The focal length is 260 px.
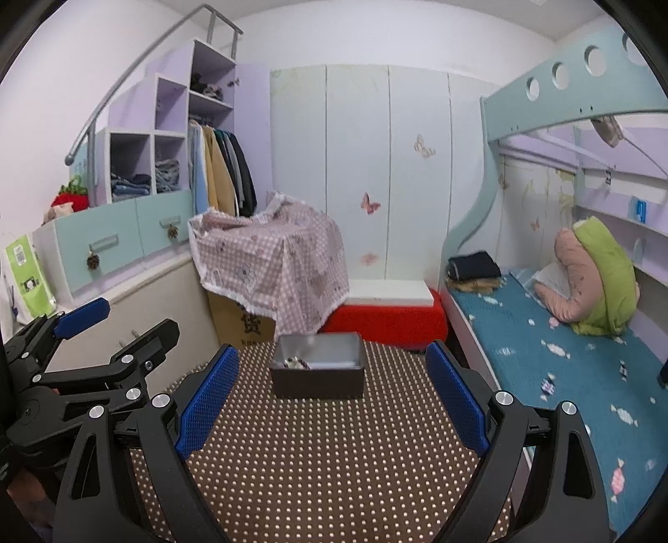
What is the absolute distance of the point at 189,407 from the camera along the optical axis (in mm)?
73

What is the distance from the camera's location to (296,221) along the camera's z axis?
4.505 feet

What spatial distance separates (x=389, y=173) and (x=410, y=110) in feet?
1.52

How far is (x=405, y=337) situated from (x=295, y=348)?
1149mm

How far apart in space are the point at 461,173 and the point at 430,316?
93.0cm

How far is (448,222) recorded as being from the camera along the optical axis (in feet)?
5.04

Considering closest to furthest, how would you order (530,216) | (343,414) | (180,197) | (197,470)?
(197,470)
(343,414)
(180,197)
(530,216)

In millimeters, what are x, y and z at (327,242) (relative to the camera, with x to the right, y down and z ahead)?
(-8, -193, 1375)

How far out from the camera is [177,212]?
1019mm

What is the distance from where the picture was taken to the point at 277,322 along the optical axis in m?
0.95

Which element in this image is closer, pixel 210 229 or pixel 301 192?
pixel 210 229

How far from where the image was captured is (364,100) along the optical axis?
134.4 centimetres

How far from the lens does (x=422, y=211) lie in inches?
60.91

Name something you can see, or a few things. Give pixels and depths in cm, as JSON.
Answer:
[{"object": "box", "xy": [318, 369], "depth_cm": 36.4}]

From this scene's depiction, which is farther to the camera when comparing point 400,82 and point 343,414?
point 400,82

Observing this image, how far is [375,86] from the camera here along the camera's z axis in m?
1.29

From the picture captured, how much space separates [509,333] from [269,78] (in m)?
2.01

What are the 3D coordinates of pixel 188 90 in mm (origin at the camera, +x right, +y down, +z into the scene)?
(-715, -962, 911)
